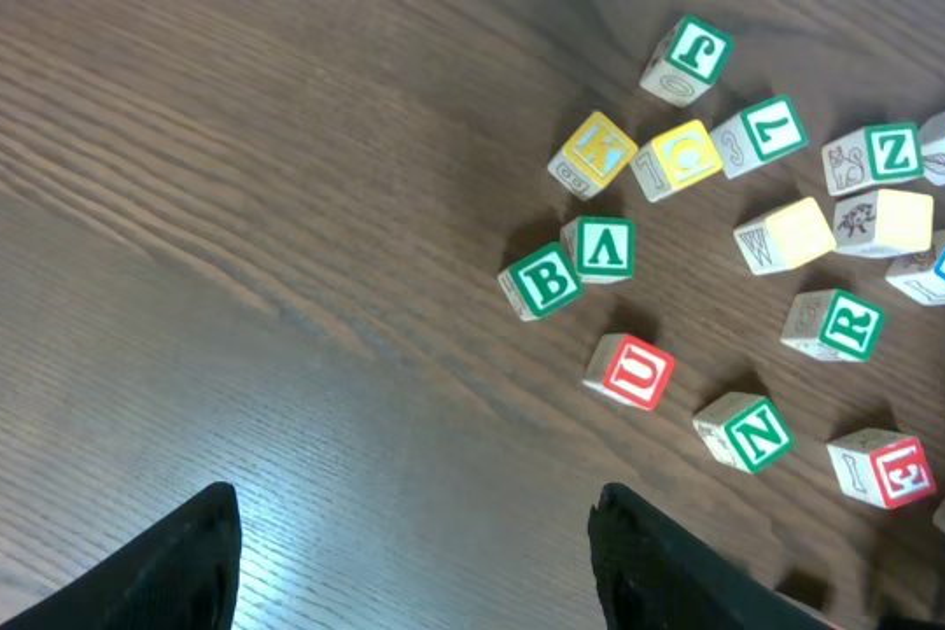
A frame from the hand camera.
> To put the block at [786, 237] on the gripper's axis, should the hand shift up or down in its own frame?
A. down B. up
A
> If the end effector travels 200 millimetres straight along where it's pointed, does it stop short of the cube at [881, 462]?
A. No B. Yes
A
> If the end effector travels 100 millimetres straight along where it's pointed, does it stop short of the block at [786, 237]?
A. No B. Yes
B
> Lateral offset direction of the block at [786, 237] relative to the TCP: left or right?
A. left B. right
B
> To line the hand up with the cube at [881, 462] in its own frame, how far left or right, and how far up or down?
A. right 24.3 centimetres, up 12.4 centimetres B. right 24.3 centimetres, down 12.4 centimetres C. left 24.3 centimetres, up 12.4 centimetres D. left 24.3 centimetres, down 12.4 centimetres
B
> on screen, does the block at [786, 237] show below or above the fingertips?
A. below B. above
B
